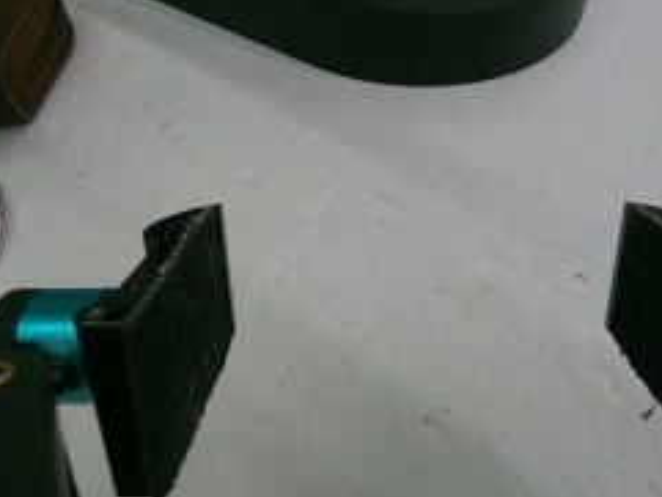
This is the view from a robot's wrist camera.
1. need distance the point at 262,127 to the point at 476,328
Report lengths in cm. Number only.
10.6
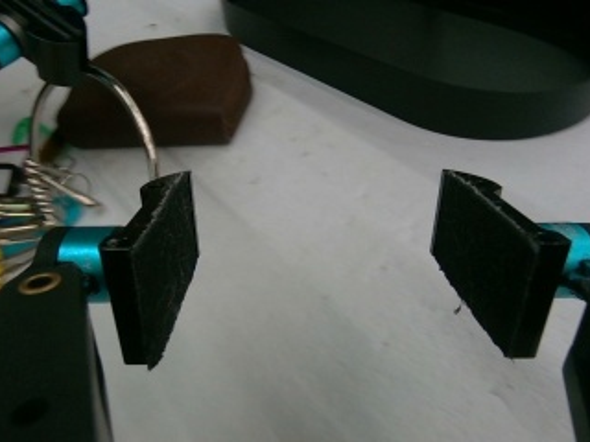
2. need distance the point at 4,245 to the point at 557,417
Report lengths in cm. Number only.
23.5
